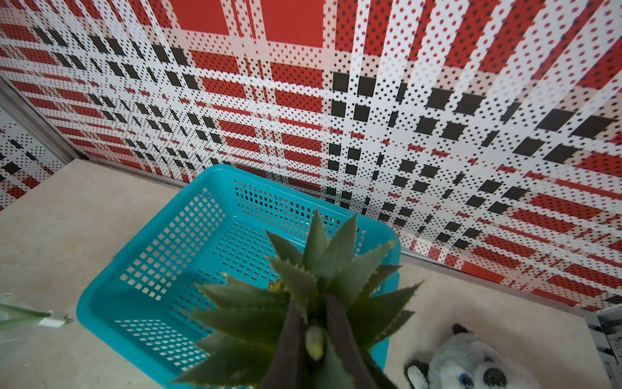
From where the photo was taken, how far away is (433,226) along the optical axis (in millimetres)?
393

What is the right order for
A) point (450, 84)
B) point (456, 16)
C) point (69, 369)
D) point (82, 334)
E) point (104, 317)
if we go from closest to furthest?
1. point (456, 16)
2. point (450, 84)
3. point (104, 317)
4. point (69, 369)
5. point (82, 334)

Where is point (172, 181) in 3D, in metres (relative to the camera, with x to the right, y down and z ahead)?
(-0.351, -0.023, 0.543)

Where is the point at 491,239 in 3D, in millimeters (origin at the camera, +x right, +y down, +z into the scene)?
(297, 75, 362)

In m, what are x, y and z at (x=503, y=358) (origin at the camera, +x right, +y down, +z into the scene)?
(0.214, 0.176, 0.244)

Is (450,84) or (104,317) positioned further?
(104,317)

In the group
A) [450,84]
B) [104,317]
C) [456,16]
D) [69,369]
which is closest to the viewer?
[456,16]

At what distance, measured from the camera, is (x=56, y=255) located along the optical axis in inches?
16.02

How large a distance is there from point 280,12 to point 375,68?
115 millimetres

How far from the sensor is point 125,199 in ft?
1.60

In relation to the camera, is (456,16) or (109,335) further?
(109,335)

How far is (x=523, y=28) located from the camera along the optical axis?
7.04 inches

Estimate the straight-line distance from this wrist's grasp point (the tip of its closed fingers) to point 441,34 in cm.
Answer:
24.2

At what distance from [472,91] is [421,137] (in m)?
0.07

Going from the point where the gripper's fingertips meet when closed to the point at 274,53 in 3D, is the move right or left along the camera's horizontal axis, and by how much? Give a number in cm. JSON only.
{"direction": "left", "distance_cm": 4.7}

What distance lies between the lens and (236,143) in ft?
1.33

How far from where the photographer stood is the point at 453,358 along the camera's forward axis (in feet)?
0.86

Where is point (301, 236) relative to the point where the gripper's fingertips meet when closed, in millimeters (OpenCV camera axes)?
(-23, 29, 321)

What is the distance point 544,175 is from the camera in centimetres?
26.0

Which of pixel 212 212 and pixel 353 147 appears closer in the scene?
pixel 353 147

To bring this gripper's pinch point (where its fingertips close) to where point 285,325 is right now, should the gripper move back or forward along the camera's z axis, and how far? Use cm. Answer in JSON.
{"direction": "back", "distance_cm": 2.0}

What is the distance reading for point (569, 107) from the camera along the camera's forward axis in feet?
0.68

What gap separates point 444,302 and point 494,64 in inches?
13.02

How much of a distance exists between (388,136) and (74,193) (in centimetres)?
68.4

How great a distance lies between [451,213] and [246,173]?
0.35 metres

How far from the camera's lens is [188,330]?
1.062 feet

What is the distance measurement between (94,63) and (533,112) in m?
0.61
